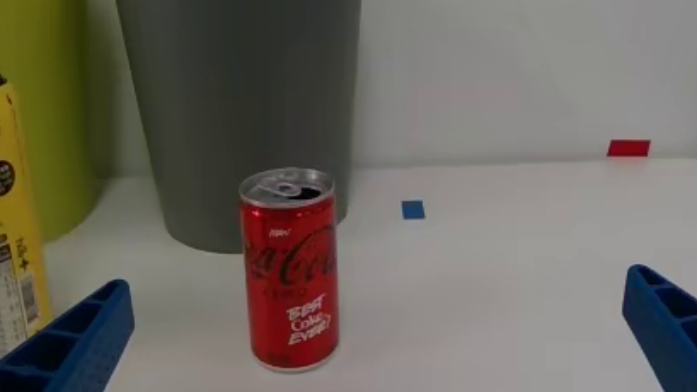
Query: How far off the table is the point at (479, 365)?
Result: It's 0.0 inches up.
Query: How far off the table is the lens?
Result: It's 9.8 inches up.
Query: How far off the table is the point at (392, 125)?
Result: Its height is 1.7 inches.
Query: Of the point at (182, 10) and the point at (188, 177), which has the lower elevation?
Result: The point at (188, 177) is lower.
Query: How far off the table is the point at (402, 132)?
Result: Its height is 1.4 inches.
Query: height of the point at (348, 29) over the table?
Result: Its height is 6.5 inches.
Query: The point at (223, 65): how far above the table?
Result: It's 5.9 inches up.
